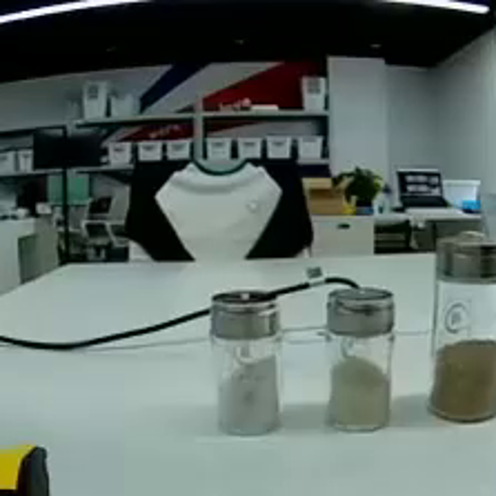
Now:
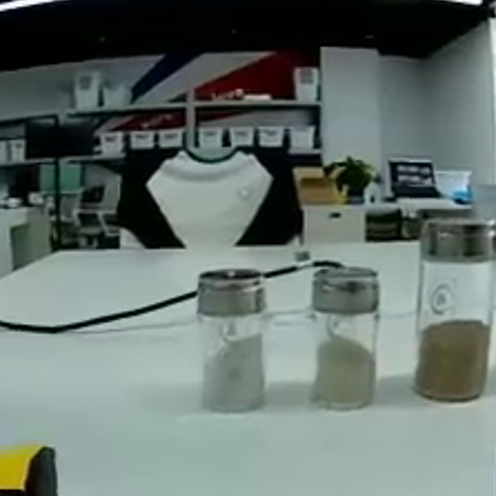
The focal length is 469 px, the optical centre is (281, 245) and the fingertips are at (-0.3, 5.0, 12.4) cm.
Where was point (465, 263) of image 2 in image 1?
[481, 284]
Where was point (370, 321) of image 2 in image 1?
[384, 342]
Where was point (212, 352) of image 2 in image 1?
[226, 374]
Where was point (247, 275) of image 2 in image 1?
[261, 297]
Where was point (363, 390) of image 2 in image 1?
[379, 412]
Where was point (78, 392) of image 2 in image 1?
[89, 411]
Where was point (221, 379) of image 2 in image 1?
[235, 401]
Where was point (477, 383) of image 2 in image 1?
[492, 403]
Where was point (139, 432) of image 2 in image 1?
[152, 454]
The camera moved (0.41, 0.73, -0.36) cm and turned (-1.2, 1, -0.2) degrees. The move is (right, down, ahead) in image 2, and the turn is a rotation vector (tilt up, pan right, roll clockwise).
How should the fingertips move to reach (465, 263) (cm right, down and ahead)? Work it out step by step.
In image 1: (481, 284)
Lens distortion: too large to triangulate
Depth by eye: about 29.1 cm
Right of the camera: about 12.1 cm
Down from the camera: about 1.2 cm
Offset = (right, down, depth) - fingertips = (12.1, 1.2, 29.1) - (-0.3, 5.0, 12.4) = (12.4, -3.8, 16.7) cm
Between the fingers? no
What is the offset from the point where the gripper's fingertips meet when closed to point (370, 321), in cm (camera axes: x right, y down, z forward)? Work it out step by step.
In image 1: (384, 342)
Lens distortion: too large to triangulate
Depth by eye: about 30.0 cm
Right of the camera = (x - centre x) * depth / focal length = (370 - 281) * 30.0 / 469 = 5.7 cm
Down from the camera = (y - centre y) * depth / focal length = (321 - 245) * 30.0 / 469 = 4.9 cm
Offset = (right, down, depth) - fingertips = (5.7, 4.9, 30.0) - (-0.3, 5.0, 12.4) = (6.0, -0.1, 17.6) cm
Between the fingers? no
